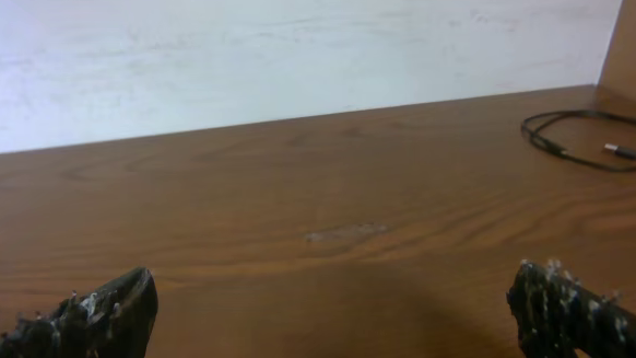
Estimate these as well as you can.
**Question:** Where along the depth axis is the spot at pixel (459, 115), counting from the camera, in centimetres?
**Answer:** Approx. 56.7cm

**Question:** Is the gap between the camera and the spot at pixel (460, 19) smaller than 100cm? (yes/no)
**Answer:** Yes

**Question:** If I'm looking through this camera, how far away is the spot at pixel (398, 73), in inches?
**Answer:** Approx. 23.2in

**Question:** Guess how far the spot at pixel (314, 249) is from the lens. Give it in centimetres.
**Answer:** Approx. 34.7cm

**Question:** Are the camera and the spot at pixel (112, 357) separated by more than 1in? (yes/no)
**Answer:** Yes

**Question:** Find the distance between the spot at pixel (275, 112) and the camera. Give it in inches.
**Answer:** Approx. 23.9in

